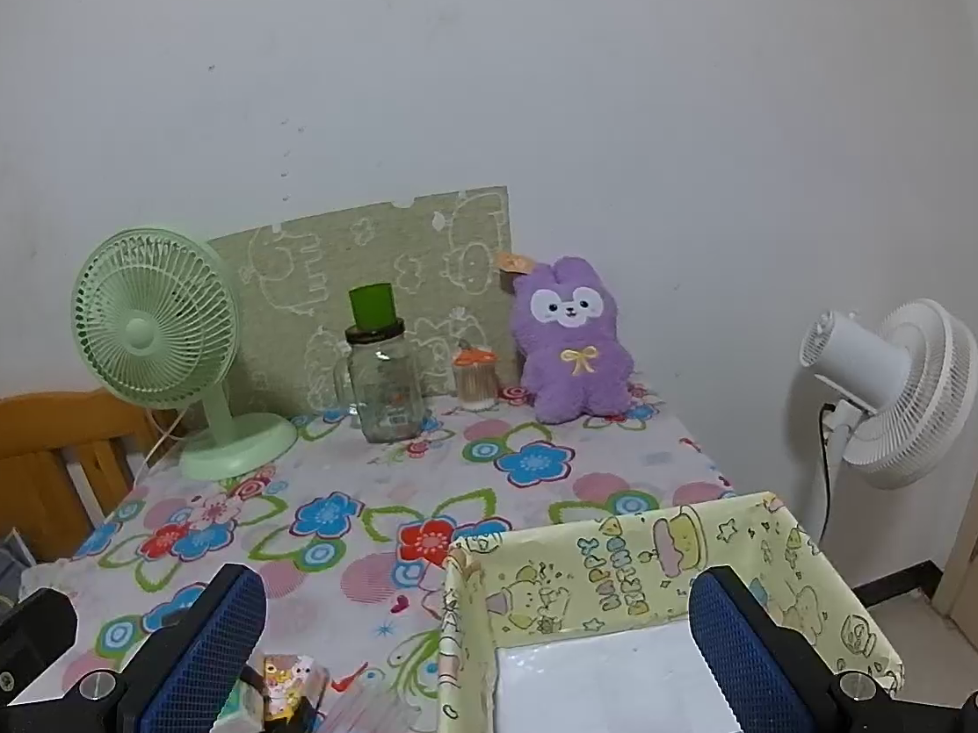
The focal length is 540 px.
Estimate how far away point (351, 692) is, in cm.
31.3
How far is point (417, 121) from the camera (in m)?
0.632
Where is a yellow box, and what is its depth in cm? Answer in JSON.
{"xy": [619, 572], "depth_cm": 29.5}
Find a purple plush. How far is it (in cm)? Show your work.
Position in the image: (566, 315)
Endpoints: (521, 349), (616, 331)
Size in the image = sqrt((616 - 521)^2 + (349 - 331)^2) = 97 px
Real size ≈ 11.9 cm
Depth = focal length * real size / size in the image = 540 * 11.9 / 97 = 66.2 cm
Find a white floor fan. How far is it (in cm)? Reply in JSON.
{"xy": [908, 378], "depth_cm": 56.3}
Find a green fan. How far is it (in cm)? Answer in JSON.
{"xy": [155, 307], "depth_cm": 49.1}
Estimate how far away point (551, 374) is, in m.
0.630
